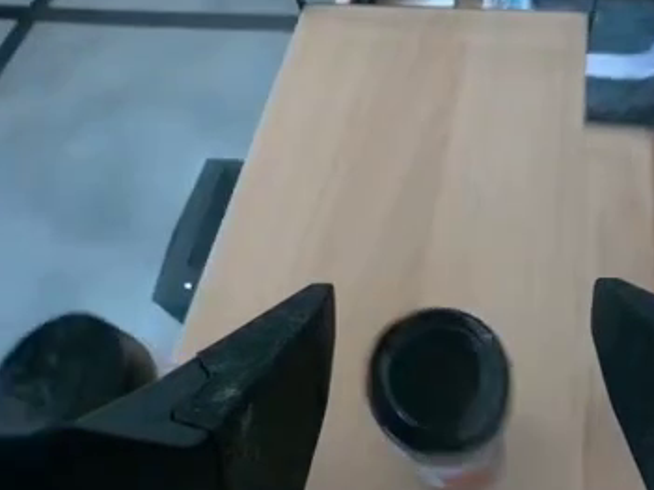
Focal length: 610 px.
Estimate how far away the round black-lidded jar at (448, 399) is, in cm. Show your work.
True size: about 4.1 cm
Opposite edges: (368, 389), (507, 407)
Size in pixels = sqrt((507 - 368)^2 + (407 - 389)^2) = 140 px
Depth = focal length * true size / size in pixels = 610 * 4.1 / 140 = 17.9 cm
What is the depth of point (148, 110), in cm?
172.6
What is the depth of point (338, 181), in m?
0.35
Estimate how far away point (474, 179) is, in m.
0.34
